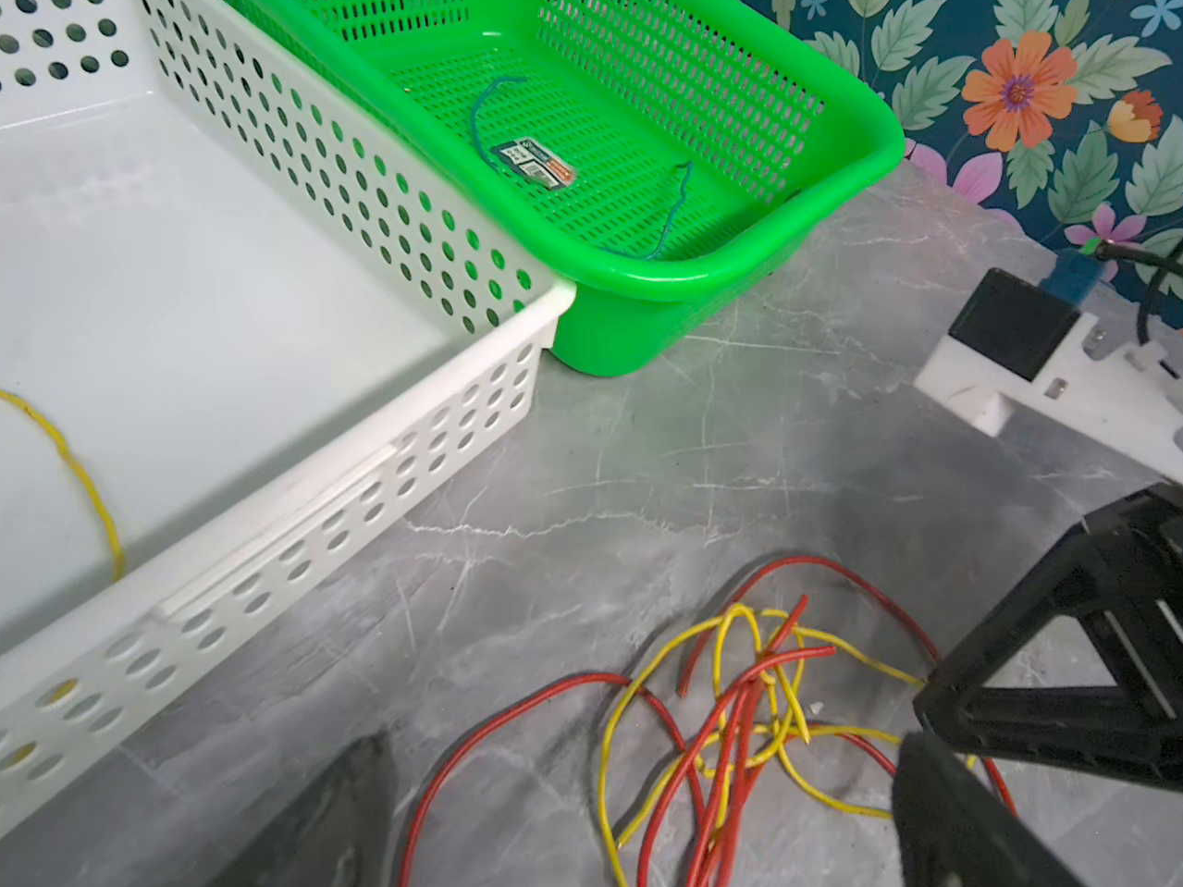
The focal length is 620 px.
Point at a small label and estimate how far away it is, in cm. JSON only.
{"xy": [529, 157], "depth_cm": 42.5}
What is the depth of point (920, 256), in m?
0.479
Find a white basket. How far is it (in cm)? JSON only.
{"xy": [91, 203], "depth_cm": 31.3}
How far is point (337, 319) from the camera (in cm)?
30.7
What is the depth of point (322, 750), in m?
0.205
